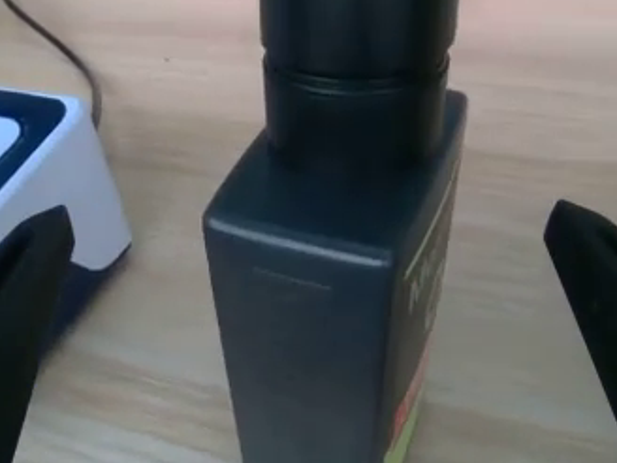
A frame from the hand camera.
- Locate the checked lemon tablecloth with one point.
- I don't see a checked lemon tablecloth.
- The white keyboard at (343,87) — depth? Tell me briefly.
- I don't see any white keyboard in this image.
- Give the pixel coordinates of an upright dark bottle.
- (347,324)
